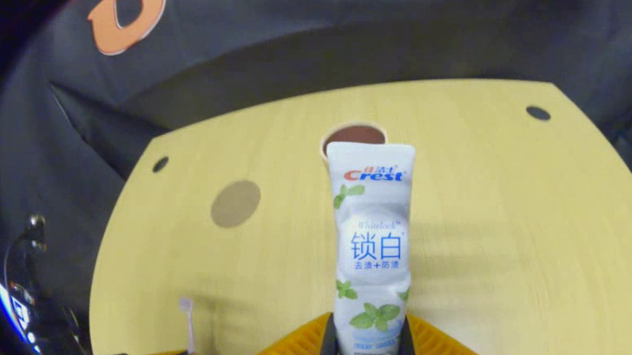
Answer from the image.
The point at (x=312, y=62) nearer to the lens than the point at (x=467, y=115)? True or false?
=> False
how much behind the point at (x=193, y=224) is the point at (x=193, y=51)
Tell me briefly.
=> 86 millimetres behind.
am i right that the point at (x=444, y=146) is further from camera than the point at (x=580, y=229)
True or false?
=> True
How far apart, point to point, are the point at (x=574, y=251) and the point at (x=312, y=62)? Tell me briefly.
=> It comes to 573 millimetres.
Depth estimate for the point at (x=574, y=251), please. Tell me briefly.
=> Maybe 176 millimetres.
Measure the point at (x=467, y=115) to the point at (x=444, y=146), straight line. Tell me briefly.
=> Best guess: 107 millimetres.
